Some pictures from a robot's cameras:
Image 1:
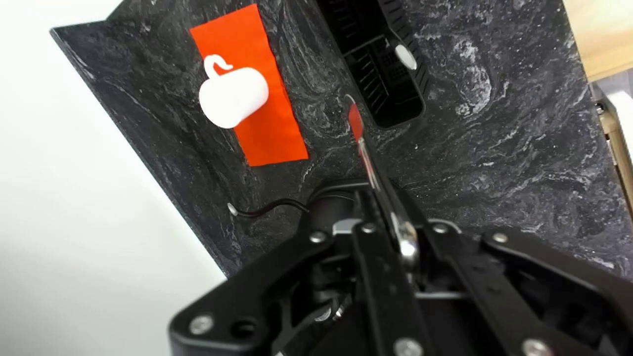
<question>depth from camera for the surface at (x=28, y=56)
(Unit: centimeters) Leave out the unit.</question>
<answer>52.6</answer>
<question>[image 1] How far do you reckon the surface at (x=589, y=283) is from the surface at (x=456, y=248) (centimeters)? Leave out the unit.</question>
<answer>3.5</answer>
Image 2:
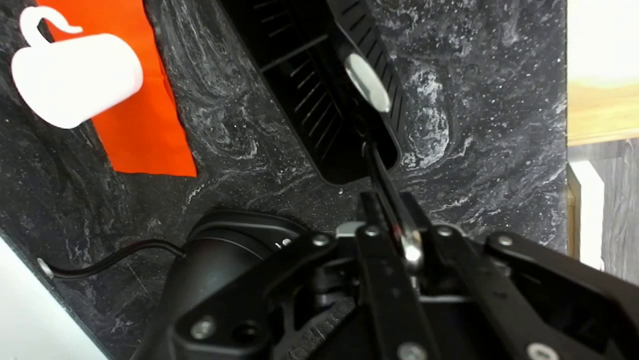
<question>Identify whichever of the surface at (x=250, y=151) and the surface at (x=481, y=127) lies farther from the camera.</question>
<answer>surface at (x=250, y=151)</answer>
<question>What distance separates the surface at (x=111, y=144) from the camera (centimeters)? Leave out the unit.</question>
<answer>45.1</answer>
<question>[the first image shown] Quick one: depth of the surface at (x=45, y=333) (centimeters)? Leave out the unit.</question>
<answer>47.7</answer>
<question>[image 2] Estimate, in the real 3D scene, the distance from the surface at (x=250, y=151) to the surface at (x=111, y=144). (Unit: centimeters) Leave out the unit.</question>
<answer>18.8</answer>
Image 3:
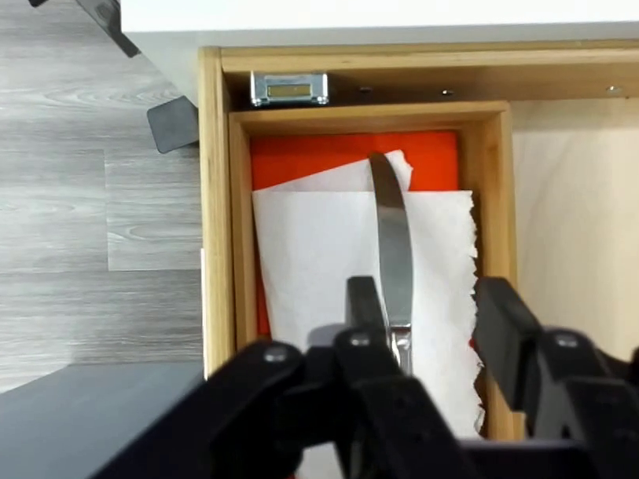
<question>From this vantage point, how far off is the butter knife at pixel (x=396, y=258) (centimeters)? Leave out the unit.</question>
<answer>36.2</answer>
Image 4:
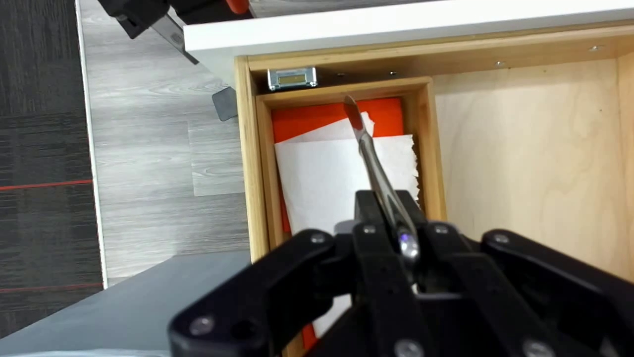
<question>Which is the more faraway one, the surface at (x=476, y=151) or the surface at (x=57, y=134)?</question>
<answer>surface at (x=57, y=134)</answer>
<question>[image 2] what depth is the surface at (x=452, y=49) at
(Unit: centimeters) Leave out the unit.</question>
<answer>29.4</answer>
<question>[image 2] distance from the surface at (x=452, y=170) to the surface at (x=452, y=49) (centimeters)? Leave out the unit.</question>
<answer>11.1</answer>
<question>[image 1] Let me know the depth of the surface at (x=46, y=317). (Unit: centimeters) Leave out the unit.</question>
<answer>48.4</answer>
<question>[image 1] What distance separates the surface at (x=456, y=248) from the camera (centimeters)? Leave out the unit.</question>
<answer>11.5</answer>
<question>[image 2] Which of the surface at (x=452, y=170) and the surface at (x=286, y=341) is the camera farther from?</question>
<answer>surface at (x=452, y=170)</answer>
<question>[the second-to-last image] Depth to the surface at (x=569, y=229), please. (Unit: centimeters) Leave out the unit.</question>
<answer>38.2</answer>
